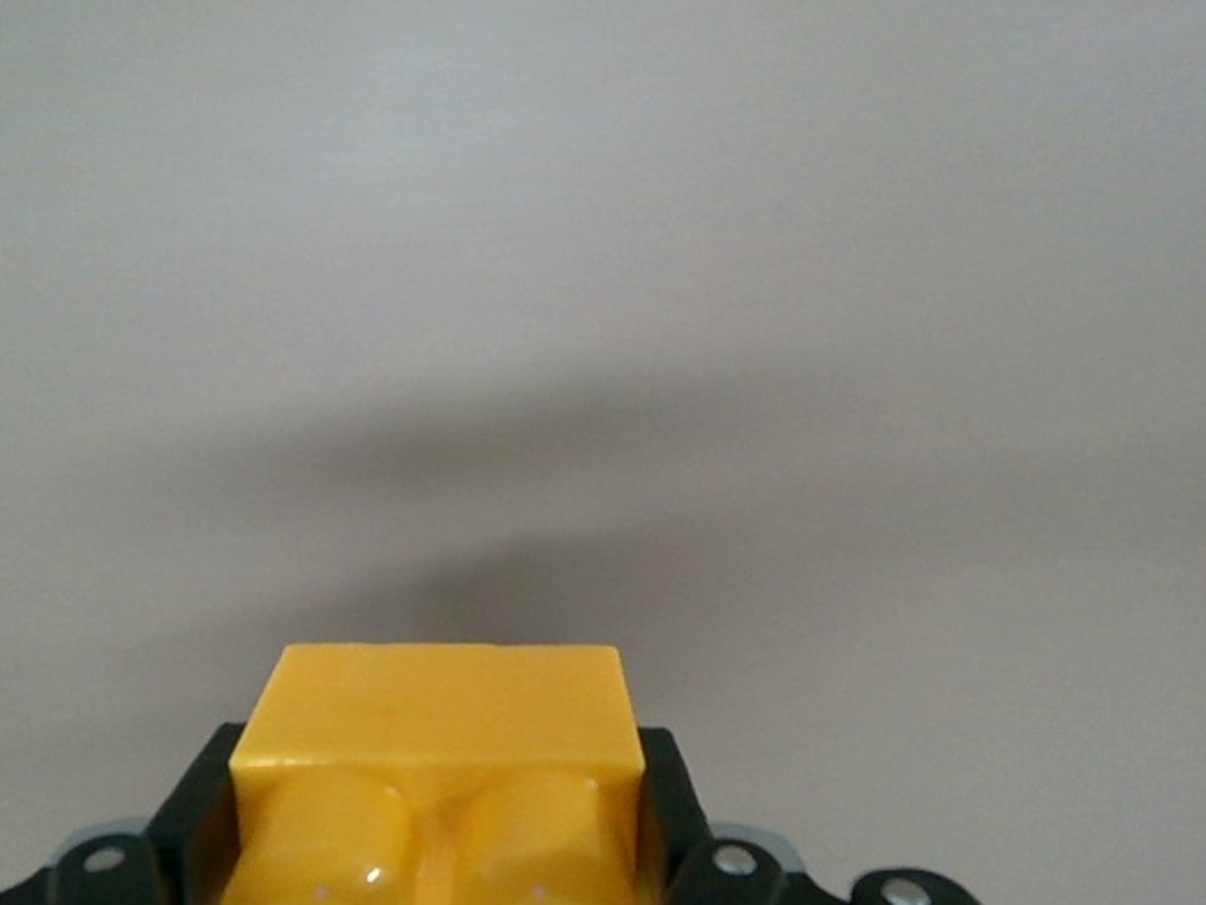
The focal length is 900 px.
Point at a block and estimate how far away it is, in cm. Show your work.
Position in the image: (426, 786)
Edge pixels: (239, 808), (636, 808)
Span in the image = 636 - 239 = 397 px
Physical span ≈ 5.9 cm
Distance from the camera = focal length × physical span / span in the image = 900 × 5.9 / 397 = 13.4 cm
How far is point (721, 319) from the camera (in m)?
0.306
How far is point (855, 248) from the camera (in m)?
0.303
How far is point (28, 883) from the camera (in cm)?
11.4
